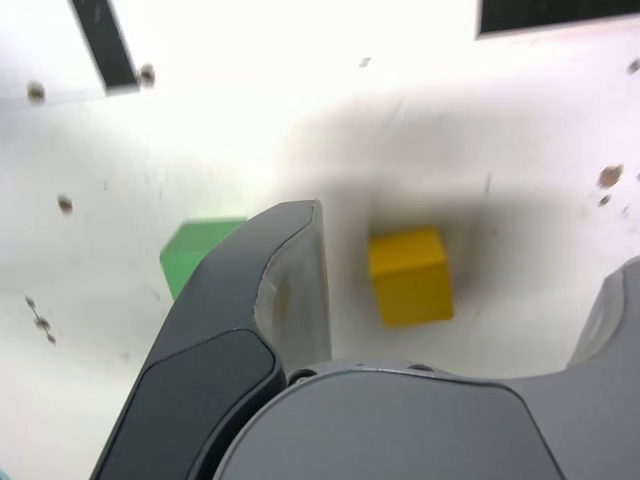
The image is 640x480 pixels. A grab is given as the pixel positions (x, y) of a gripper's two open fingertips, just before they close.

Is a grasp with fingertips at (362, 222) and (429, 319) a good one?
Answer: Yes

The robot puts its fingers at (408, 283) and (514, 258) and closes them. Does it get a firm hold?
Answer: No

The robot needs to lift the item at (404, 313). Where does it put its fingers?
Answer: [[357, 280], [461, 260]]

